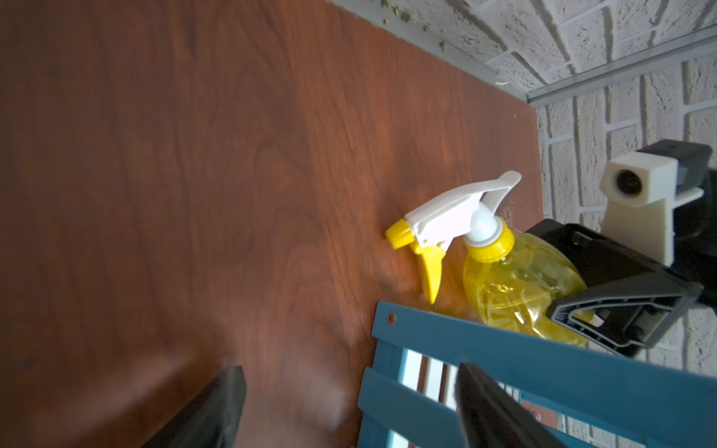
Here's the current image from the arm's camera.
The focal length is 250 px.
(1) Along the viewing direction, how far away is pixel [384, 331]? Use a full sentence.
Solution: In this image, the depth of pixel [384, 331] is roughly 159 millimetres.
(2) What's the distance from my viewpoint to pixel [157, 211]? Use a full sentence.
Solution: The camera is separated from pixel [157, 211] by 92 millimetres.
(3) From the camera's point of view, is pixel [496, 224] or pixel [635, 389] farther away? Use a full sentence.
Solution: Of pixel [635, 389] and pixel [496, 224], the one with the larger depth is pixel [496, 224].
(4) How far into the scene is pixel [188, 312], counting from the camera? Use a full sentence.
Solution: The distance from the camera to pixel [188, 312] is 97 millimetres.
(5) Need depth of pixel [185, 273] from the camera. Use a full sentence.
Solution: Pixel [185, 273] appears at a camera distance of 97 millimetres.
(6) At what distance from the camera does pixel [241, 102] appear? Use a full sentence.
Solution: The estimated depth of pixel [241, 102] from the camera is 113 millimetres.
